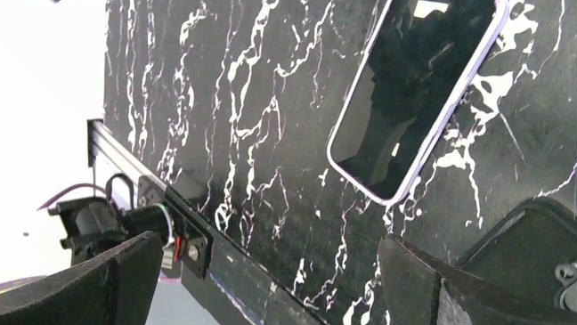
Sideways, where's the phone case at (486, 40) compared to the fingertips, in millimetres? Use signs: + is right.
123

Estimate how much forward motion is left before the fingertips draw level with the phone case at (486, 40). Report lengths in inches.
5.0

